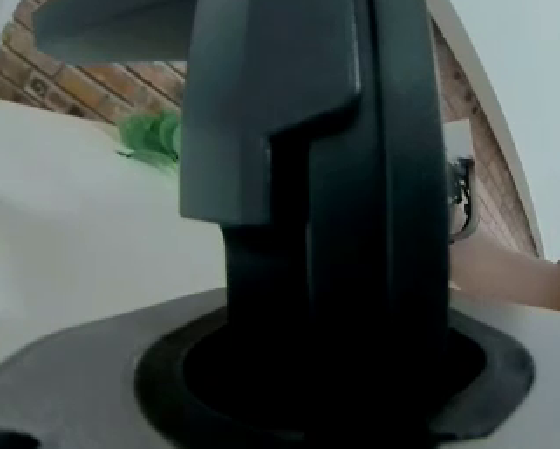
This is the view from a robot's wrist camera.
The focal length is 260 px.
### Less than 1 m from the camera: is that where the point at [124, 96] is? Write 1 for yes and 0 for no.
1

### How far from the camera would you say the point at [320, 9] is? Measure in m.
around 0.046 m

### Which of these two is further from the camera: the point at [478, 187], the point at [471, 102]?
the point at [478, 187]

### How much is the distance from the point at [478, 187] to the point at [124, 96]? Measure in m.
around 1.379 m

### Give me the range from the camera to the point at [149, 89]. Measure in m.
around 0.502 m

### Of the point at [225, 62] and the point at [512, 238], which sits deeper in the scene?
the point at [512, 238]

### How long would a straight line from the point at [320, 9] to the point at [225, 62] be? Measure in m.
around 0.031 m

